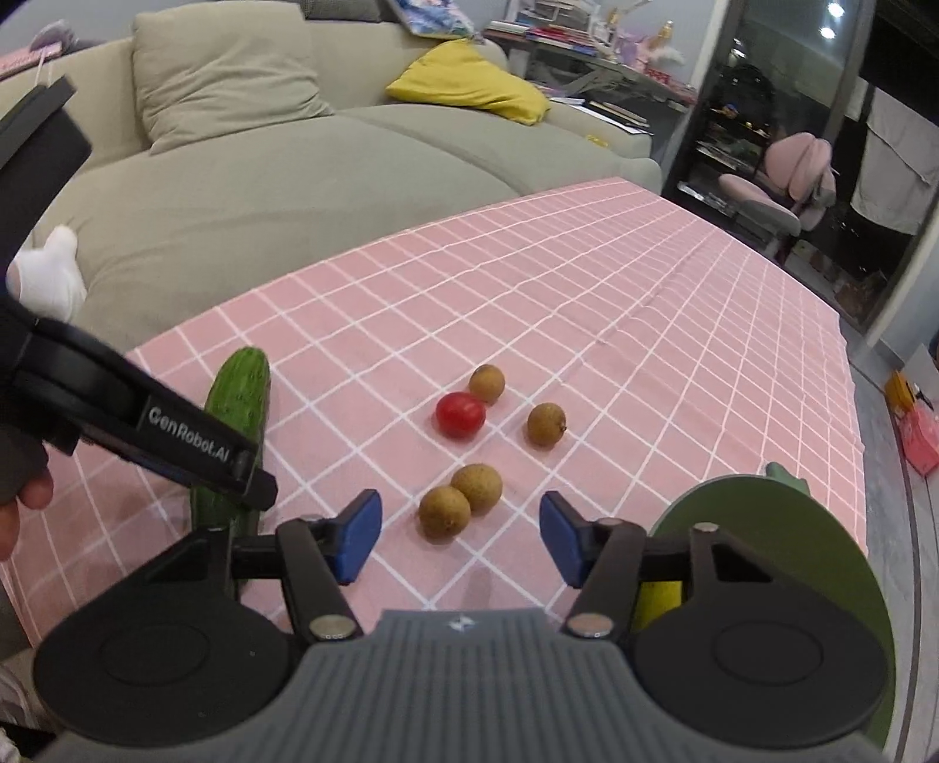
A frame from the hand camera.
### To centre the green bowl at (757,511) in the frame, would a right or left pan of the camera help?
Right.

### Moving the green bowl at (757,511) which way, right or left, would make it more off-centre in the picture?
Right.

